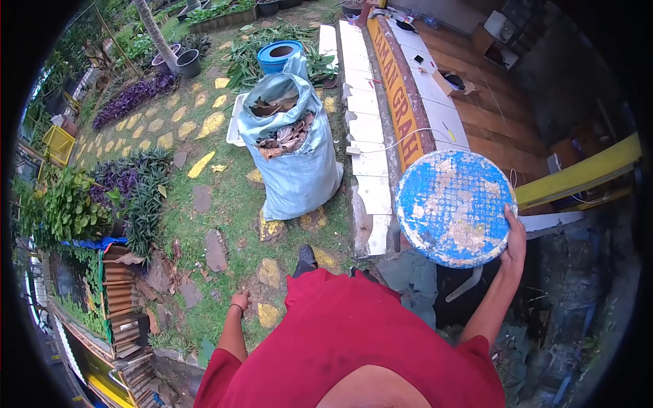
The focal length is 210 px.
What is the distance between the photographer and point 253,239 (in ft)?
5.04

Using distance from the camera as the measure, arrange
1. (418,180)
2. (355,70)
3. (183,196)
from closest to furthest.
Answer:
(418,180)
(183,196)
(355,70)

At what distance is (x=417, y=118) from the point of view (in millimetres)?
1319

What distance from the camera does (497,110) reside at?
1544 mm

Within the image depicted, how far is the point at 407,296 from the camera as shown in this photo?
126.0cm

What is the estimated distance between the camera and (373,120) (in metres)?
1.76

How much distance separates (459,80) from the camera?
148.3 centimetres

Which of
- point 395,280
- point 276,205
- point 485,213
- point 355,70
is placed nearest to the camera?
point 485,213

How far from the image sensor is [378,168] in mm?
1625

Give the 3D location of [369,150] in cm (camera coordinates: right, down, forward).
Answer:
(32.7, -49.1, 165.4)

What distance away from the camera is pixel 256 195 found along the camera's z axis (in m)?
1.63

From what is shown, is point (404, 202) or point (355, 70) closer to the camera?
point (404, 202)

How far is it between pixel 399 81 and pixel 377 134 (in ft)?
1.75

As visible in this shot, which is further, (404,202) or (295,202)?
(295,202)

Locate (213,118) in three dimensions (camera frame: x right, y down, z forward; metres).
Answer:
(-1.271, -0.997, 1.870)

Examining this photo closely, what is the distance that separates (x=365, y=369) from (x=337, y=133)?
6.226ft

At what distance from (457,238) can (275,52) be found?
1.53m

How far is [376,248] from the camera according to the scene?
151.2cm

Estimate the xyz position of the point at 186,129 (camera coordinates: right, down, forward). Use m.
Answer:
(-1.615, -0.905, 1.819)

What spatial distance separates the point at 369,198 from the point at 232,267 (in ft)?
4.07

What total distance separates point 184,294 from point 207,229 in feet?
2.34

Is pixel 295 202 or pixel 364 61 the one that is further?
pixel 364 61

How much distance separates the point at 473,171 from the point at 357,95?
1.71 meters
